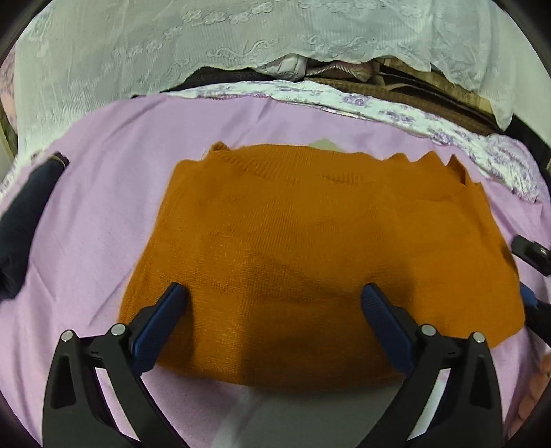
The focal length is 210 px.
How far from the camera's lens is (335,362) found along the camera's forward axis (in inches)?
3.51

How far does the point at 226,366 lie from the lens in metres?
0.088

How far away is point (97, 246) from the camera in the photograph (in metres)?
0.140

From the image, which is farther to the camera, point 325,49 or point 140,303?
point 325,49

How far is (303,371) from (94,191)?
0.279m

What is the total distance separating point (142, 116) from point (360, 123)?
37.4 centimetres

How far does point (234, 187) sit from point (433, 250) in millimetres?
153

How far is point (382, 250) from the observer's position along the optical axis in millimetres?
122

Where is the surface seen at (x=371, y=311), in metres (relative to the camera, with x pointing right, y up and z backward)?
(0.050, -0.043, -0.093)

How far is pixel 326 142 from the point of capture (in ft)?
0.756

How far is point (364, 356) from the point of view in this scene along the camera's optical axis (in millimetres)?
89

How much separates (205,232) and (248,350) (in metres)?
0.072

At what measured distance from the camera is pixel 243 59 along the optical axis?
39.2 cm

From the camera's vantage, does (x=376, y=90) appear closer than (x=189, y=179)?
No

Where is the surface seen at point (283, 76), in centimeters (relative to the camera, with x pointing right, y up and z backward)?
(2.5, 36.2, -41.8)

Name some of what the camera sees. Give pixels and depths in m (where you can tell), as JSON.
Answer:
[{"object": "white lace cover", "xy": [214, 45]}, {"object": "dark navy rolled garment", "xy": [24, 209]}, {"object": "folded orange knit sweater", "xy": [320, 248], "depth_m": 0.124}, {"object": "lilac bedsheet", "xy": [113, 193], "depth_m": 0.184}, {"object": "floral cloth", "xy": [395, 110], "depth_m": 0.269}]

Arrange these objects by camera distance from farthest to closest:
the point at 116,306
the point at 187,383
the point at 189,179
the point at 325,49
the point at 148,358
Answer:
the point at 325,49, the point at 189,179, the point at 116,306, the point at 187,383, the point at 148,358

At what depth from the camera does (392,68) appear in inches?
13.53
